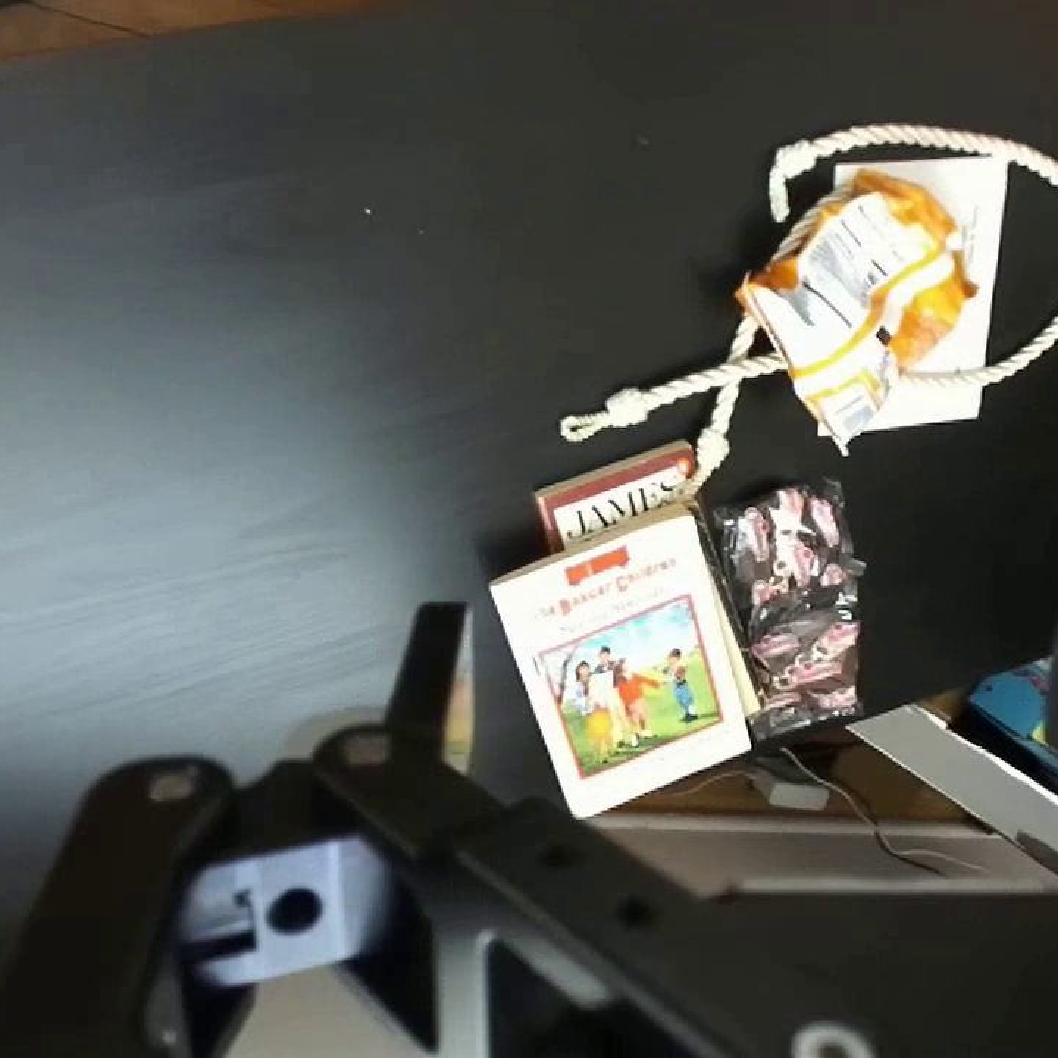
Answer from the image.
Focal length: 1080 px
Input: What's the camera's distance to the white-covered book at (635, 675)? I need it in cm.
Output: That's 71.2 centimetres.
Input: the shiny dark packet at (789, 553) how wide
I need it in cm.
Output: I'd put it at 9.4 centimetres.
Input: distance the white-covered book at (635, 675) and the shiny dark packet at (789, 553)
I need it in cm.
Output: I'd say 13.7 centimetres.
